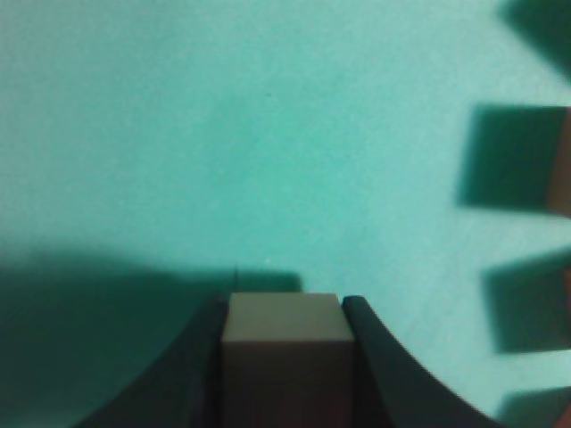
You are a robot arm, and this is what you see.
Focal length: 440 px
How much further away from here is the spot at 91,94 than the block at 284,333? 2.5 cm.
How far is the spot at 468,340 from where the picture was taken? 14.4 cm.
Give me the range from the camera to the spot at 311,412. 10.0 cm.
